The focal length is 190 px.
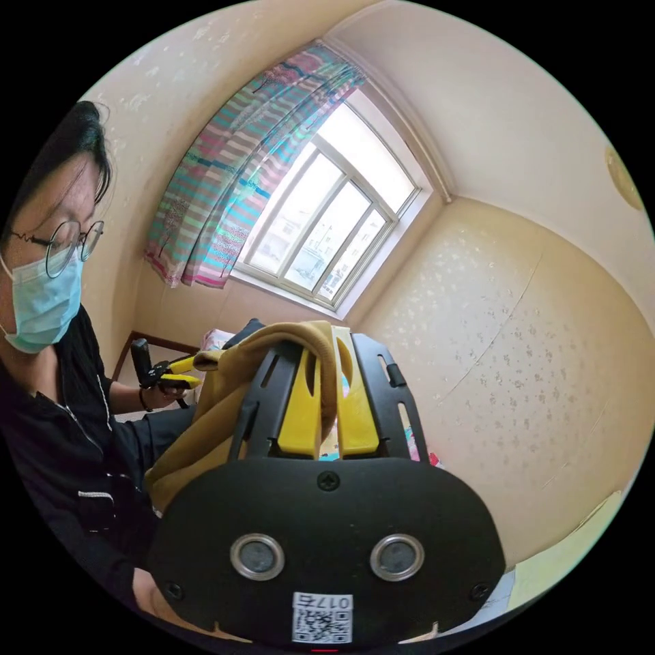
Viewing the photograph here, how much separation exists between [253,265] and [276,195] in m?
0.78

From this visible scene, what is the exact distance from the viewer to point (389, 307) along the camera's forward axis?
2.58 metres

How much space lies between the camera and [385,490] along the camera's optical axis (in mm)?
41

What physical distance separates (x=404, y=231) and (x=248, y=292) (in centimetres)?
213.0

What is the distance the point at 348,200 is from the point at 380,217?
1.920 ft

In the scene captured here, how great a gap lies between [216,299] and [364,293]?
1862 mm

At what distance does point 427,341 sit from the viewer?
2.07 m

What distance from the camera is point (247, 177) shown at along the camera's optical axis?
109.1cm

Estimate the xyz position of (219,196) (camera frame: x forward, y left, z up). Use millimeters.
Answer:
(998, 744, 945)

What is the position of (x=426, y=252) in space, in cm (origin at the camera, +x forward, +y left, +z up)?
(230.6, -140.5, 110.6)

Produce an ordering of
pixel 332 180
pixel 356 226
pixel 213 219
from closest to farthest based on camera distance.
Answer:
pixel 213 219
pixel 332 180
pixel 356 226

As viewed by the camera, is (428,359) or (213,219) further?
(428,359)

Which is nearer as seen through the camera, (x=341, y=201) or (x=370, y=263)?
(x=341, y=201)

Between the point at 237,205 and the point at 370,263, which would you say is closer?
the point at 237,205

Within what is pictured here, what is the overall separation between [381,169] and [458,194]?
4.284ft

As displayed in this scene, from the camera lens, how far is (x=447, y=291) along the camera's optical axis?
2.00 m

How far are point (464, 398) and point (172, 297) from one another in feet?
10.11

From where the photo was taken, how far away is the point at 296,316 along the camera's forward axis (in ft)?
7.42

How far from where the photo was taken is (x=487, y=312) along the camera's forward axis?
1604mm

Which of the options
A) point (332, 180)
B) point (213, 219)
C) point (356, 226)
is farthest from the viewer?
point (356, 226)

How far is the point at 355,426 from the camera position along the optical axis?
0.07 metres

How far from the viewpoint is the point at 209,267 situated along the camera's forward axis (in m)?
1.37

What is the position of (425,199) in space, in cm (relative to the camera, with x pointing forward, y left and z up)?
(206.5, -138.9, 185.1)
